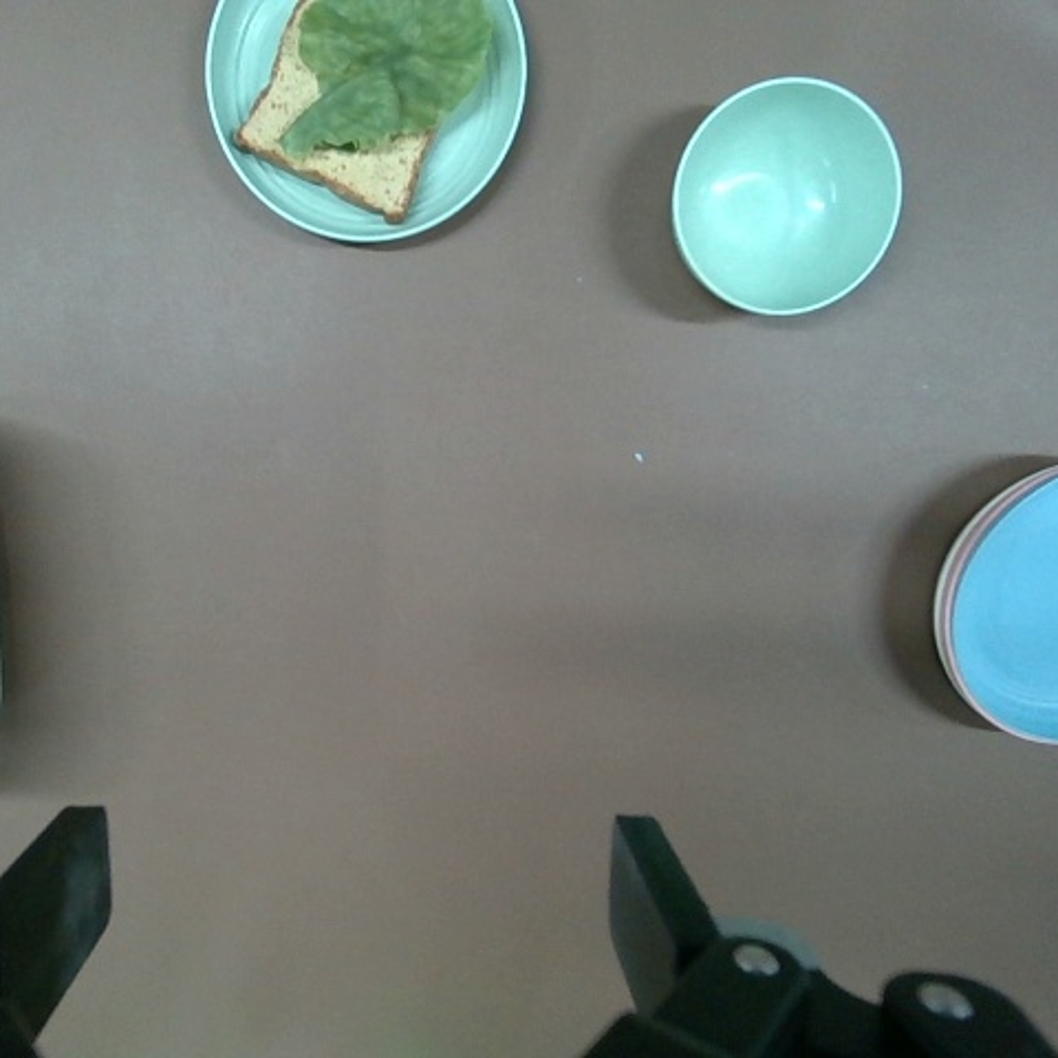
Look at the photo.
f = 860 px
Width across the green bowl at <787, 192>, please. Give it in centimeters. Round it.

13cm

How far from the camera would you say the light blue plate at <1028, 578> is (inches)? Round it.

22in

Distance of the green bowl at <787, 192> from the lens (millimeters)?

528mm

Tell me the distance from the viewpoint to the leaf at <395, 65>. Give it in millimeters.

507mm

